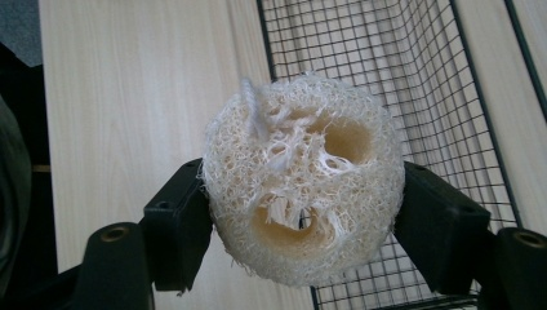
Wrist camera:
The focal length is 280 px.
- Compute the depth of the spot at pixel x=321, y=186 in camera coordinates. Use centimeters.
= 7.6
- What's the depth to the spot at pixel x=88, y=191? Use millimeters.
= 284
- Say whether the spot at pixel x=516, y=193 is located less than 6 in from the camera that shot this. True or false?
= False
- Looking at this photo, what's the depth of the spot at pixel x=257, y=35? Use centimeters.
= 29.9
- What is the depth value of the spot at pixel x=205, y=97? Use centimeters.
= 29.2
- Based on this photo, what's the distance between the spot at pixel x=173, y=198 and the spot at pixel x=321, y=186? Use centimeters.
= 3.9
